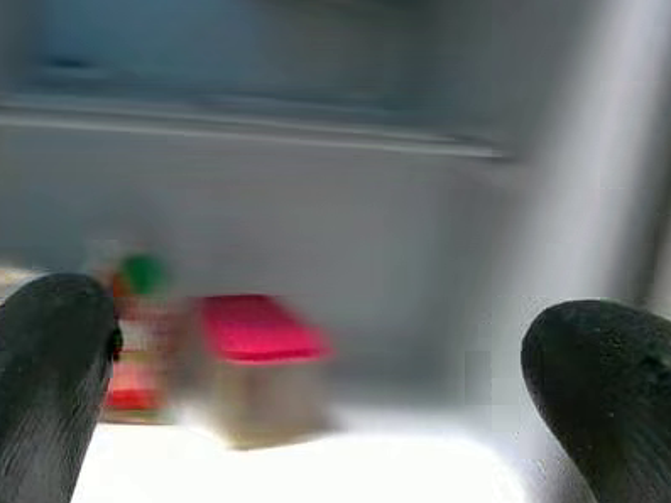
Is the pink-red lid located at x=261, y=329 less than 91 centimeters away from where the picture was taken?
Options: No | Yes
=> Yes
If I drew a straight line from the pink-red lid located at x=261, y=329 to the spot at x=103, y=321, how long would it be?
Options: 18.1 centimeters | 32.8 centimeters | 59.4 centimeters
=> 32.8 centimeters
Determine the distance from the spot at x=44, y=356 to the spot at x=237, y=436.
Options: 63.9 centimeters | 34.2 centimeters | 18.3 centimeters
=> 34.2 centimeters
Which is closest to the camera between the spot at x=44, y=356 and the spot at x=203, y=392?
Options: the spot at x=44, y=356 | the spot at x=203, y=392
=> the spot at x=44, y=356
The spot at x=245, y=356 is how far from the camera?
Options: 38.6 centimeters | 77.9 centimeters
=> 38.6 centimeters
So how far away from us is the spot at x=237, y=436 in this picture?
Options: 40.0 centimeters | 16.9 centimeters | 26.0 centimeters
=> 40.0 centimeters
